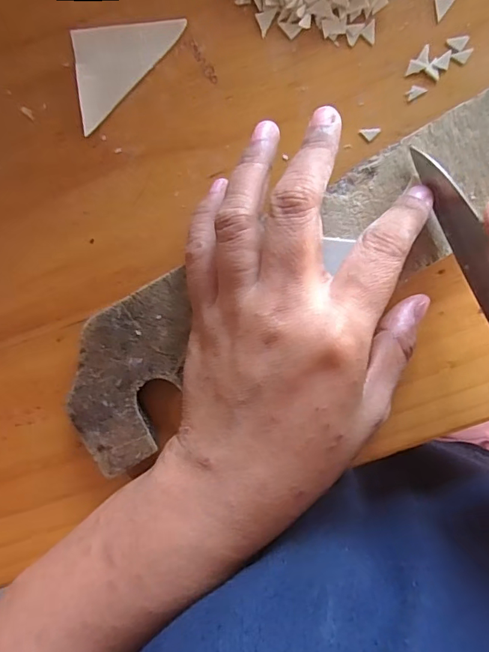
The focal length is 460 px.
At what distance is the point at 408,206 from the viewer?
0.188 metres

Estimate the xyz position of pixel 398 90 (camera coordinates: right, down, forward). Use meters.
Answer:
(0.071, -0.108, 0.213)

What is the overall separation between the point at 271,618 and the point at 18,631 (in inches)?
4.41

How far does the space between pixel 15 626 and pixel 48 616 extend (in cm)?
1.9

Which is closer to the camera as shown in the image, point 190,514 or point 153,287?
point 190,514

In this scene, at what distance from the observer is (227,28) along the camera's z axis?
0.690 ft

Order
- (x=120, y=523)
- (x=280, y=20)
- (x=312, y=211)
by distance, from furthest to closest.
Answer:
(x=280, y=20) > (x=120, y=523) > (x=312, y=211)

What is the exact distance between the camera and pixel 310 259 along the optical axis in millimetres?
172

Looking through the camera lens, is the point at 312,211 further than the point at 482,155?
No

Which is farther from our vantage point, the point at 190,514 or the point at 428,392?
the point at 428,392

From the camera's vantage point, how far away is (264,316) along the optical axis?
6.63 inches

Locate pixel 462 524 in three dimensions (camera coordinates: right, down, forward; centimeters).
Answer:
(10.2, 9.3, 21.6)

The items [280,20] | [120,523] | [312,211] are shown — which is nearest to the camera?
[312,211]

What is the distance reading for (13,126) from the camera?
0.706ft

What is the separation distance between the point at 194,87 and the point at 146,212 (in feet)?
0.200

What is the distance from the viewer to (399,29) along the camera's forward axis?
211mm

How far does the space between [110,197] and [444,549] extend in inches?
8.63

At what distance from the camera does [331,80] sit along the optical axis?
0.213m

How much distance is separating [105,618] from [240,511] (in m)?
0.071

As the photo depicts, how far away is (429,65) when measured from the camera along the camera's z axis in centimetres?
21.1

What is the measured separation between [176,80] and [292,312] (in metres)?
0.128

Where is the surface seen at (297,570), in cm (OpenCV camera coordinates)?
(2.0, 9.4, 17.9)

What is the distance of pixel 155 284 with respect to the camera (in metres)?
0.206
